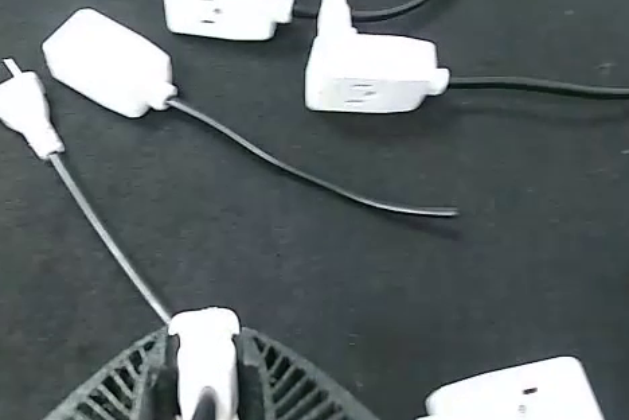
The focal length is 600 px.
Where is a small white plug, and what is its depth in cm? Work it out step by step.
Pixel: (14, 101)
Edges: (7, 125), (44, 88)
Apparent span = sqrt((44 - 7)^2 + (125 - 88)^2) = 52 px
True span ≈ 2.3 cm
Distance = focal length * true span / apparent span = 600 * 2.3 / 52 = 26.5 cm
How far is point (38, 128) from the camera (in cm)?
26.5
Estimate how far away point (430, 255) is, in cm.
24.4
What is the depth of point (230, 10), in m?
0.274
